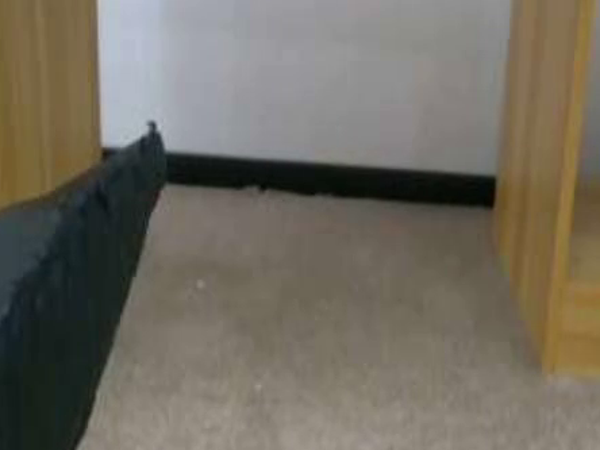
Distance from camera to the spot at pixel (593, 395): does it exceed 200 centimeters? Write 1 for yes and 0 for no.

0

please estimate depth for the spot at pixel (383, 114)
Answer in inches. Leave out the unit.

49.7

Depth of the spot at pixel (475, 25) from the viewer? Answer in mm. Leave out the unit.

1209

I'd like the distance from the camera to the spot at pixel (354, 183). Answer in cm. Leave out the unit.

129.1

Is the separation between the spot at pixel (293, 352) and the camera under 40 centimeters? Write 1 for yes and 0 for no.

0

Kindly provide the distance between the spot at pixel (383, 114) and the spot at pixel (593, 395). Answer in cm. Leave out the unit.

61.7

